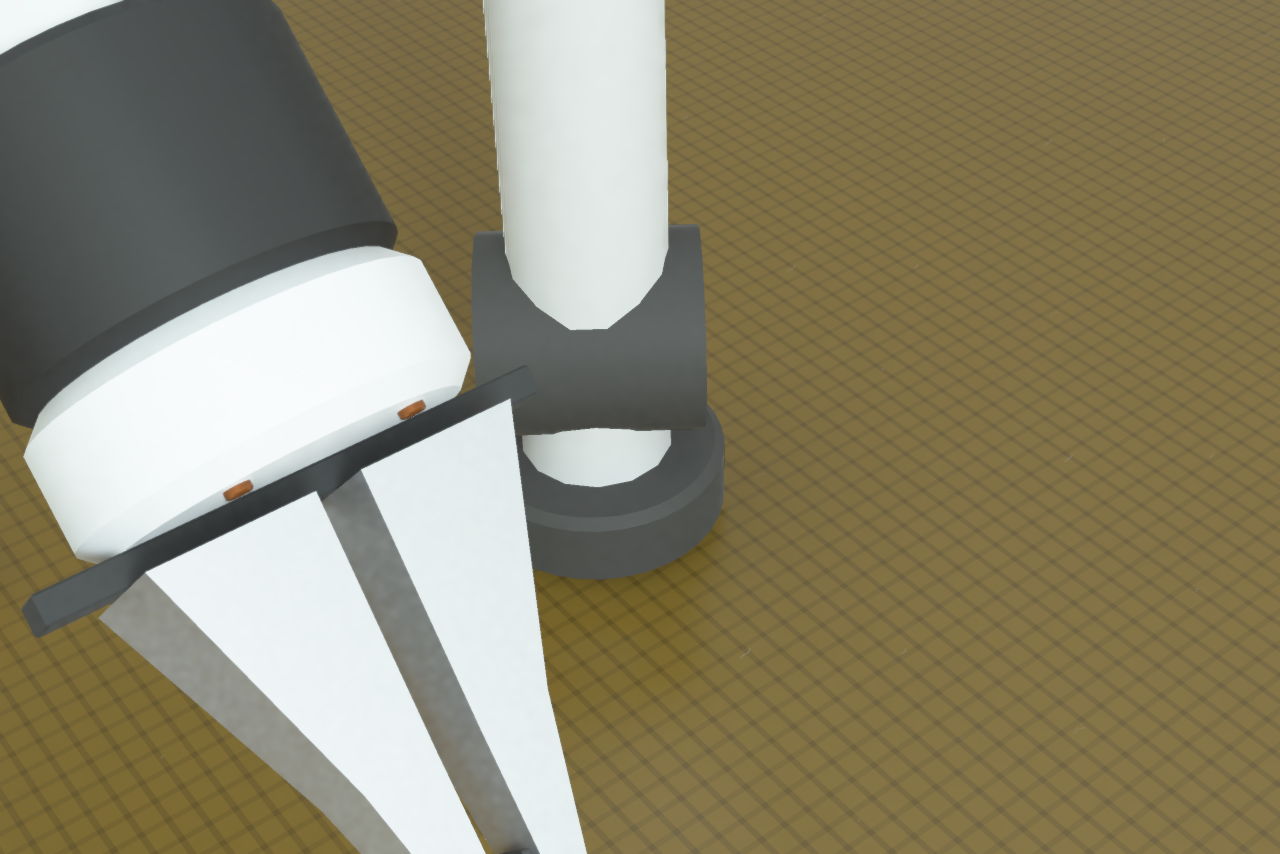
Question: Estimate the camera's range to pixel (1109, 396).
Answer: 33.8 in

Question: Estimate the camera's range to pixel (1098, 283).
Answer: 36.4 in

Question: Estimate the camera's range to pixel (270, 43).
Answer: 12.5 in

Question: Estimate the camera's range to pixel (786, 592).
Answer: 30.2 in

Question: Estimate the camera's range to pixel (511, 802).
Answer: 12.6 in

